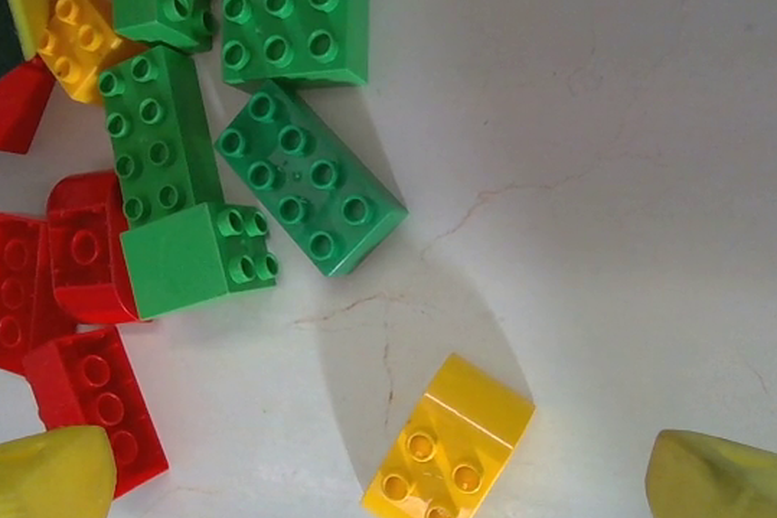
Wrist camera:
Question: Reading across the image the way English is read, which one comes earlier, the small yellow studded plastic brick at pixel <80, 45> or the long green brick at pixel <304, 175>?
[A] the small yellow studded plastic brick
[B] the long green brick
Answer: A

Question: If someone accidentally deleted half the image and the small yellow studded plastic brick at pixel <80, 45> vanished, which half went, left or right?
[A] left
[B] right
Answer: A

